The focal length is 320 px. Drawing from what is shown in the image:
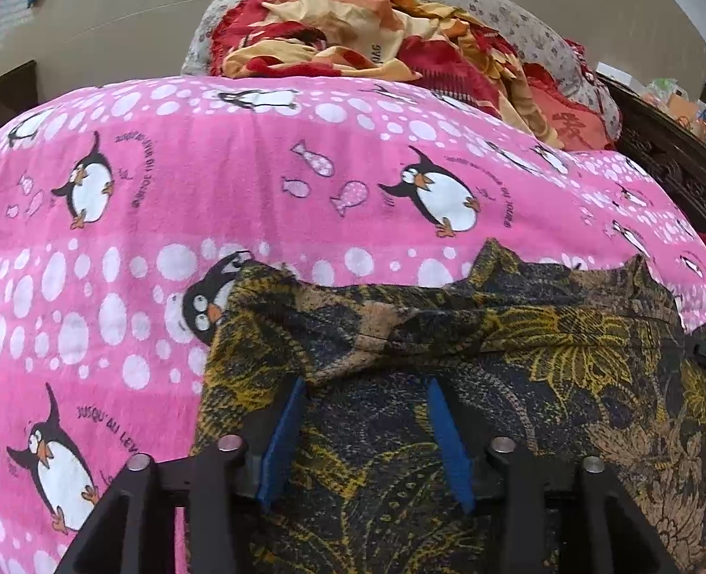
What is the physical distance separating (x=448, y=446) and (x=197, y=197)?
0.137m

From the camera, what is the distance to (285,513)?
7.6 centimetres

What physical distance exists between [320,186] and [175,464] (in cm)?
12.7

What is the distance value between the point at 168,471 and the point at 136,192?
4.70 inches

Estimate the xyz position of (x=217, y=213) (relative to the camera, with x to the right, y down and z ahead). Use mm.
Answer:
(-59, -32, 128)

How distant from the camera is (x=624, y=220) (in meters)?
0.212

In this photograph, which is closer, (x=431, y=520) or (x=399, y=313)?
(x=431, y=520)

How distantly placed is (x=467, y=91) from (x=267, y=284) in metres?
0.612

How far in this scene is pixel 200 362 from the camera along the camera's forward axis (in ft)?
0.363

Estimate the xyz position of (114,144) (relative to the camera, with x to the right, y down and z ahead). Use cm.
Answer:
(-12.8, -7.7, 12.1)

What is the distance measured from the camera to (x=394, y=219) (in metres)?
0.149

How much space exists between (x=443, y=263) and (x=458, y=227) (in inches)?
0.92

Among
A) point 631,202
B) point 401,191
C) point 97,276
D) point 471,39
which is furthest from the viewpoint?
point 471,39

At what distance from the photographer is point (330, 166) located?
0.485 feet

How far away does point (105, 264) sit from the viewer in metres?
0.110

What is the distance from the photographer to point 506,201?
16.0cm

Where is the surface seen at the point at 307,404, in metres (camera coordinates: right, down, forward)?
(-0.016, 0.040, 0.103)

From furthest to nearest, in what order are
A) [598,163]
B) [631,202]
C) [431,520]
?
[598,163] → [631,202] → [431,520]

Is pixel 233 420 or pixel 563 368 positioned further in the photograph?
pixel 563 368

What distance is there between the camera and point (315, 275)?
0.440 feet

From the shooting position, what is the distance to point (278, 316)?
10.8 centimetres

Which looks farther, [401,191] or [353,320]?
[401,191]

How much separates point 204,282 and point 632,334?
221 millimetres
